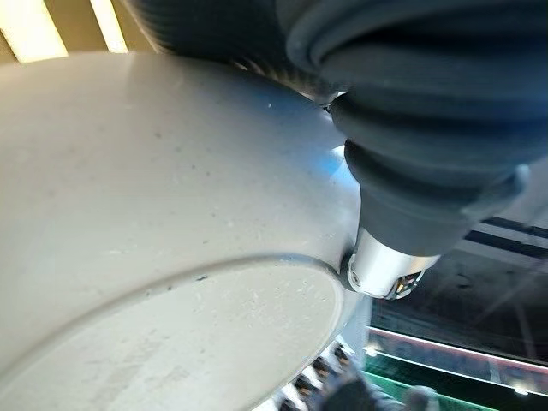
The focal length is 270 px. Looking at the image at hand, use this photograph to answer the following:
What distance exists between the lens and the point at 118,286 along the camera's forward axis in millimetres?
75

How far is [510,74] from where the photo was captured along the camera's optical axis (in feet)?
0.153

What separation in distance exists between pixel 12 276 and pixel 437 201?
0.108 m

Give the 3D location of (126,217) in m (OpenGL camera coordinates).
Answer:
(-0.041, 0.001, -0.073)

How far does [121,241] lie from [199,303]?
0.108 ft

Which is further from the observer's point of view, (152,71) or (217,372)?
(217,372)

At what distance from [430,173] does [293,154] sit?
4.3cm

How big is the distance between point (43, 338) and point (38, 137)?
0.052 metres

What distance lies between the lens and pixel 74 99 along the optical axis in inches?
2.72

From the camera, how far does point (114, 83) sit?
0.073 metres

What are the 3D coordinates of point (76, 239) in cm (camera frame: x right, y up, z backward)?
(-5.1, -0.5, -6.8)

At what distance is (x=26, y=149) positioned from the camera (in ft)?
0.211

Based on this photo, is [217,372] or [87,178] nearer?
[87,178]

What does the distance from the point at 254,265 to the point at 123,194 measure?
0.045m

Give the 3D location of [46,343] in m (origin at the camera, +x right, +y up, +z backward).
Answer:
(-0.062, -0.033, -0.071)

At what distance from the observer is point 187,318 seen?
0.092 m

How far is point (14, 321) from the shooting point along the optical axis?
0.071 meters

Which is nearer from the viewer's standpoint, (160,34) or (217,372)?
(160,34)

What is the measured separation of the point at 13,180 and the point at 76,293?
31mm

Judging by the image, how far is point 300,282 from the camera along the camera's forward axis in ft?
0.359

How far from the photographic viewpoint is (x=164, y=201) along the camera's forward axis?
0.077 m
